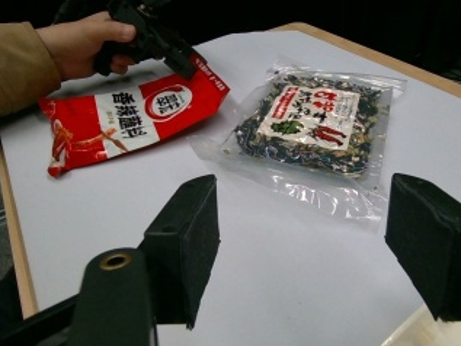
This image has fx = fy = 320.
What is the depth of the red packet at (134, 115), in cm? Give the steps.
True size: about 20.0 cm
Endpoints: (54, 136), (229, 91)
Size in pixels = sqrt((229 - 54)^2 + (136 - 91)^2) = 181 px
Distance from the camera = focal length * true size / size in pixels = 320 * 20.0 / 181 = 35.4 cm
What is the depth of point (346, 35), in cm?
161.4
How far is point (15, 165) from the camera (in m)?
0.348
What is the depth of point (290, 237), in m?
0.268
